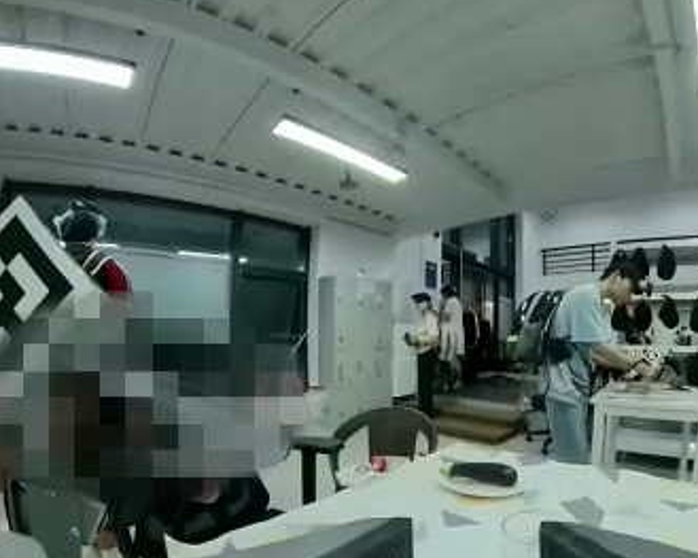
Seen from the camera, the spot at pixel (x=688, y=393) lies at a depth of 95.4 cm.
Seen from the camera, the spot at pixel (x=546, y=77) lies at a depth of 186.2 cm.
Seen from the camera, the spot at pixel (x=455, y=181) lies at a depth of 352.2 cm.
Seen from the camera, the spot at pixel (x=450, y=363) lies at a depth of 421.6 cm.
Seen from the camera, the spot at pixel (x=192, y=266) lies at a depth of 387.3 cm.
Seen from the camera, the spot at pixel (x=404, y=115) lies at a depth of 266.2 cm.
